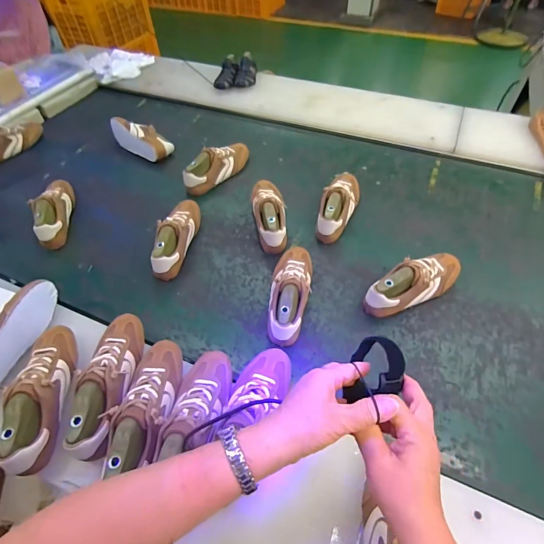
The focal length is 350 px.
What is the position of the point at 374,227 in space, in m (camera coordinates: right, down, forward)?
(0.257, -0.113, 0.877)

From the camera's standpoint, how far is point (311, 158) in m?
1.031

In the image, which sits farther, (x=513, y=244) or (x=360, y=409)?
(x=513, y=244)

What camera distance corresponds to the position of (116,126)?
3.630ft

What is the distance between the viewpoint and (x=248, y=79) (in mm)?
1256

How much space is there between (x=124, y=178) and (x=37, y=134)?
0.440 metres

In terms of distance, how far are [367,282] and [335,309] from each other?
10.4cm

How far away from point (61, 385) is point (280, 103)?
1.100 meters

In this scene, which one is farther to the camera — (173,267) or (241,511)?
(173,267)

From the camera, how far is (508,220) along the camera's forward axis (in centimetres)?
90.0

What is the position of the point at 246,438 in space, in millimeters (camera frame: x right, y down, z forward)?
(-22, 141, 296)

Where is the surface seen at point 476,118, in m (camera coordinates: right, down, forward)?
(0.642, -0.482, 1.090)

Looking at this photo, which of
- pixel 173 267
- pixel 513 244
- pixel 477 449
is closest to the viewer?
pixel 477 449

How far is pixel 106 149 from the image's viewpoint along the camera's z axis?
1.130 m

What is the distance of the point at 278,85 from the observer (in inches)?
50.04

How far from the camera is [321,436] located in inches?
11.79

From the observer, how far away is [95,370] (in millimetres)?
535

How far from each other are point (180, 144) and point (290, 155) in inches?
14.68

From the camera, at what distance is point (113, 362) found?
1.838ft

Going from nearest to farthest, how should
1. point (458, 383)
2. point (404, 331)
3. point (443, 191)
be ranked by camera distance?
point (458, 383), point (404, 331), point (443, 191)

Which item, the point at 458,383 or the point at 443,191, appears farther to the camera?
the point at 443,191

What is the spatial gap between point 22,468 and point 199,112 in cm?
113.7

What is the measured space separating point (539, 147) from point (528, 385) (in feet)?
2.420
